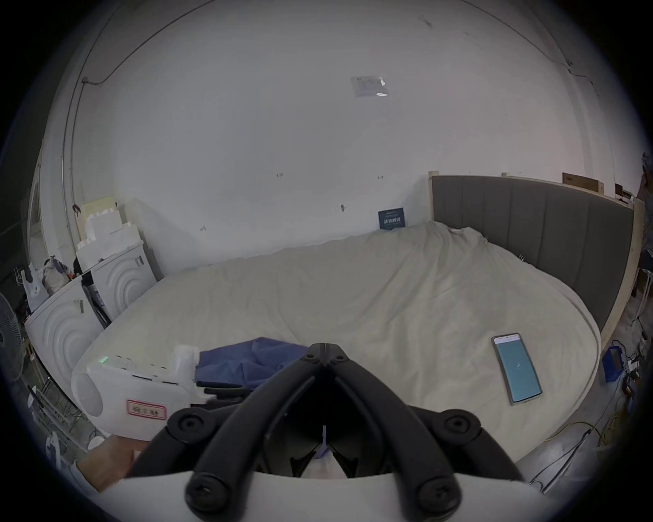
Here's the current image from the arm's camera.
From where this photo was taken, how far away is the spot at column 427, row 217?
120.2 cm.
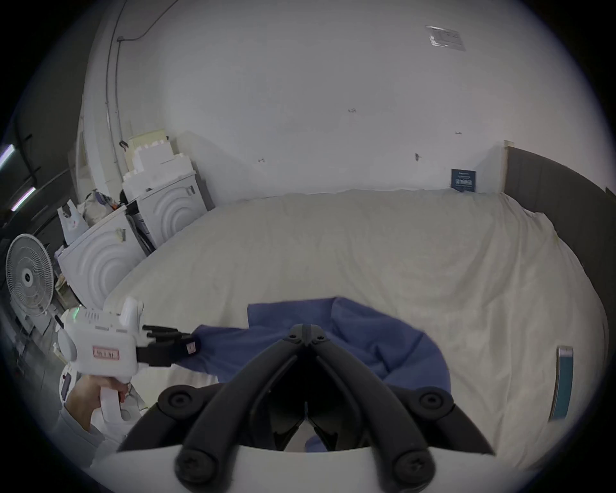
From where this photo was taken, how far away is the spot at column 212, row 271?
53.9 cm.
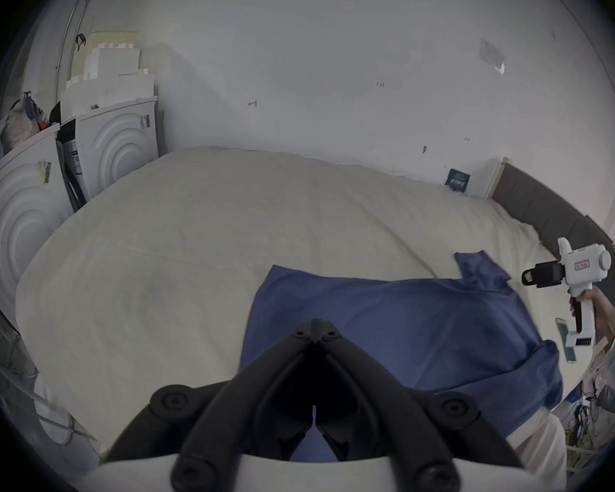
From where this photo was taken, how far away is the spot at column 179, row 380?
18.9 cm.
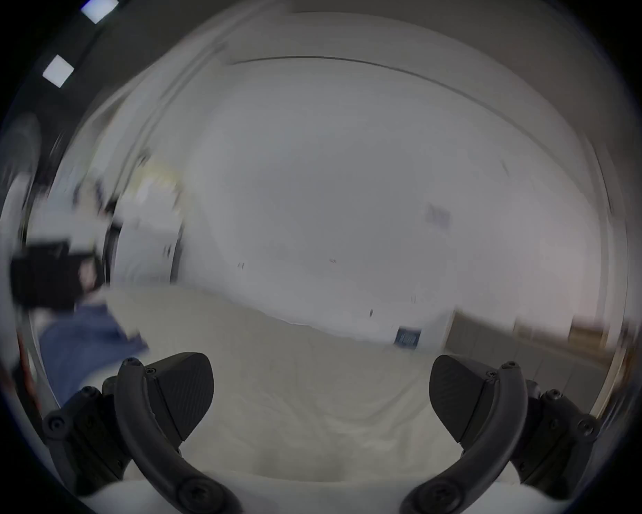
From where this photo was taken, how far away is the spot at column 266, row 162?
143.5 cm.
